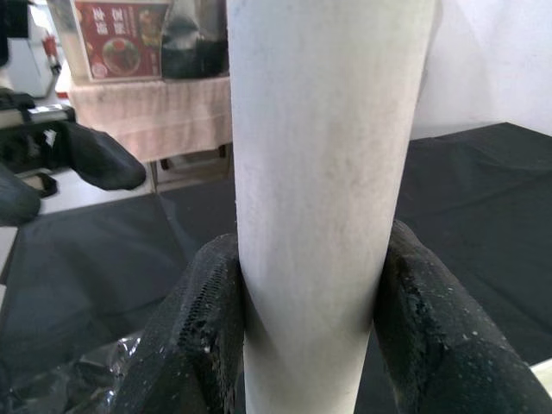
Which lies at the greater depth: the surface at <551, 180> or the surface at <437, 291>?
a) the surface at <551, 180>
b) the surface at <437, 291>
a
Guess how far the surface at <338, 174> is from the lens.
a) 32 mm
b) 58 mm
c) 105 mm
b
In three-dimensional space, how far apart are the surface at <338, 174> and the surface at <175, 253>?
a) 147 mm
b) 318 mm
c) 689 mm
b
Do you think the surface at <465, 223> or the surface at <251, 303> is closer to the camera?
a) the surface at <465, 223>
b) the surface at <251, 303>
b
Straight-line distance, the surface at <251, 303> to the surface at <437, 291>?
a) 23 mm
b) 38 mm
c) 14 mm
b
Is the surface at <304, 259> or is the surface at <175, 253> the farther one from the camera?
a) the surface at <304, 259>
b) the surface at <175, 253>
b
